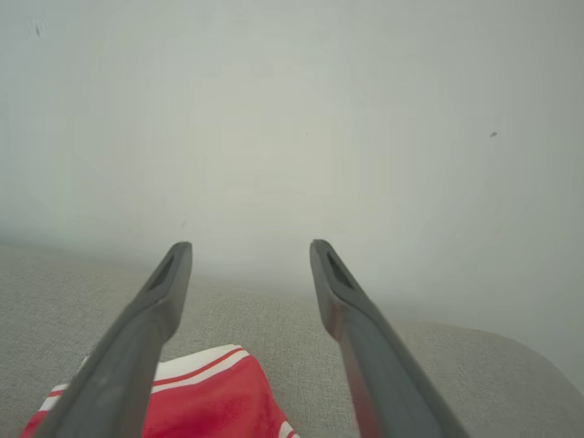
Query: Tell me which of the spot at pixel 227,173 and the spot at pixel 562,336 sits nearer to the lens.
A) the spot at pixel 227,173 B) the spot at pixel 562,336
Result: A
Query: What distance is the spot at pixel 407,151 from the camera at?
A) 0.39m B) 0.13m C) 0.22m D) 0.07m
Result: A
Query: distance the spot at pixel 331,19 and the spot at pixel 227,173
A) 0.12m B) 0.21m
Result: B
